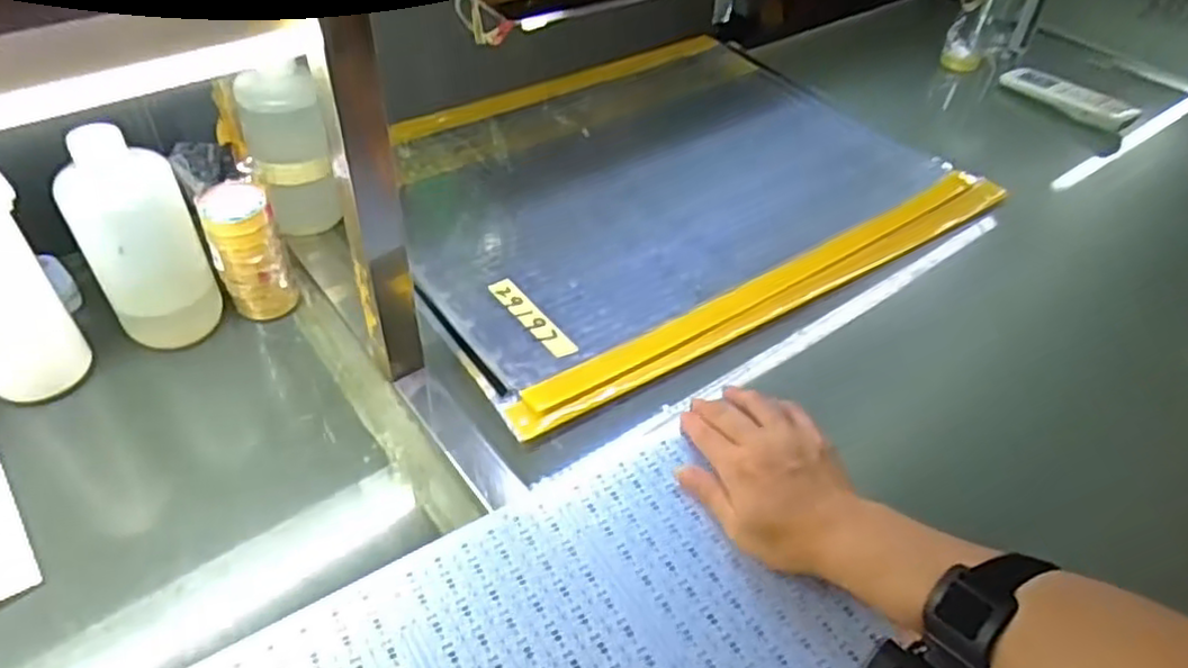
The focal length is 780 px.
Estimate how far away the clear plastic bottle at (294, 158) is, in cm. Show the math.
Edge pixels: (270, 62), (309, 236)
True size ≈ 15.2 cm
Size in pixels = sqrt((309 - 270)^2 + (236 - 62)^2) = 178 px
Distance from the camera = focal length * true size / size in pixels = 780 * 15.2 / 178 = 66.6 cm
